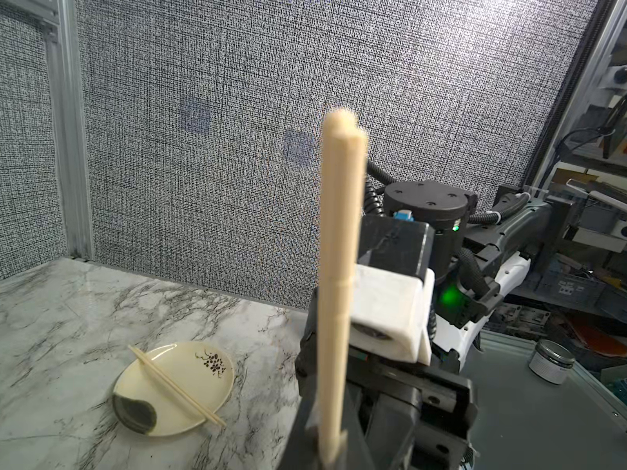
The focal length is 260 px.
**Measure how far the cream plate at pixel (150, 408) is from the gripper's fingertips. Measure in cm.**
35.4 cm

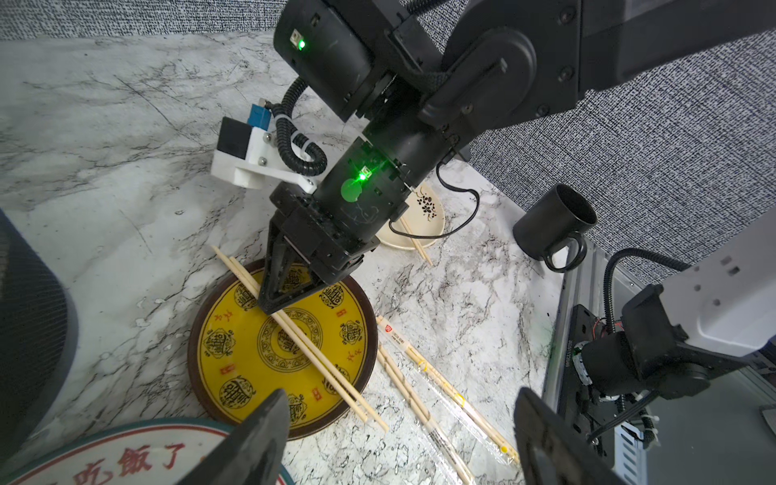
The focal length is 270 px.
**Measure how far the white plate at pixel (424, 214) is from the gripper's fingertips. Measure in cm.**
31.9 cm

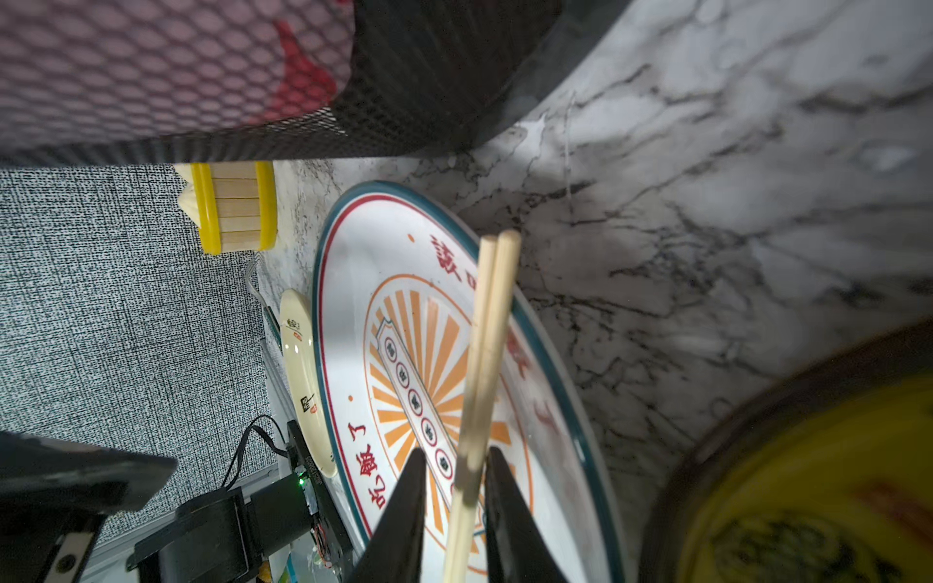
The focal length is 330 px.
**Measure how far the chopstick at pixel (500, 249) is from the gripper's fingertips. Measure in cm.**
6.4 cm

